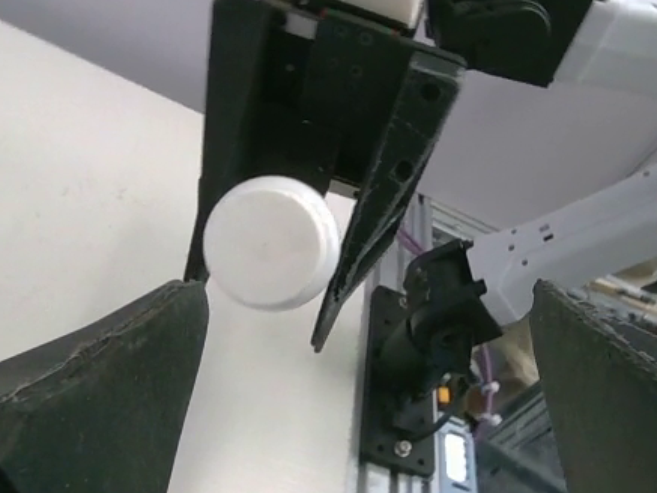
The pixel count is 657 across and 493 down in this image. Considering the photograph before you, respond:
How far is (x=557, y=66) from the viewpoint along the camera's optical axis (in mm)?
306

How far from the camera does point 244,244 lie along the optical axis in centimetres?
19.5

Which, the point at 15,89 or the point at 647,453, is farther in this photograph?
the point at 15,89

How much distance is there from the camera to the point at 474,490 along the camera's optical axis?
1.704 ft

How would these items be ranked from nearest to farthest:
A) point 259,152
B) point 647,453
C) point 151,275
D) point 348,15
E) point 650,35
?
point 647,453 < point 348,15 < point 259,152 < point 650,35 < point 151,275

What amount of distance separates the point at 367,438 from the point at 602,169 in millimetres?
491

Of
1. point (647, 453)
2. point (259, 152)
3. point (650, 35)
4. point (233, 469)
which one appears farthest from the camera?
point (233, 469)

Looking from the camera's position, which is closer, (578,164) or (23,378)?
(23,378)

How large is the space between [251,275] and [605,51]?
0.766 ft

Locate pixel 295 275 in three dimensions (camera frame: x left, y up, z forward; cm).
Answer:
(1.1, -0.9, 19.6)

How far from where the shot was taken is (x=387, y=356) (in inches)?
21.11

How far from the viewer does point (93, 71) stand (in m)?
0.67

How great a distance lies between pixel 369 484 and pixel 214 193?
0.33 metres

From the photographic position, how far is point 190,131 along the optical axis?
0.67m

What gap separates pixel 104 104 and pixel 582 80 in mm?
502

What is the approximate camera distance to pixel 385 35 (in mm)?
223

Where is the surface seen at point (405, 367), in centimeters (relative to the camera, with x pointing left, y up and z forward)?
(-6.8, -10.6, 52.1)

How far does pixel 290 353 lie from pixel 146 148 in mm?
268

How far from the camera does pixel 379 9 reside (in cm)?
22.9

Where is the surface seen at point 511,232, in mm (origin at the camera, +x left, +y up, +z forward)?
(-149, 12, 471)

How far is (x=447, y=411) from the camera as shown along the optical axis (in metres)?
0.53

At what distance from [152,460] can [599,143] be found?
738 mm

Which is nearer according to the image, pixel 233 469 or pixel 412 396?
pixel 233 469
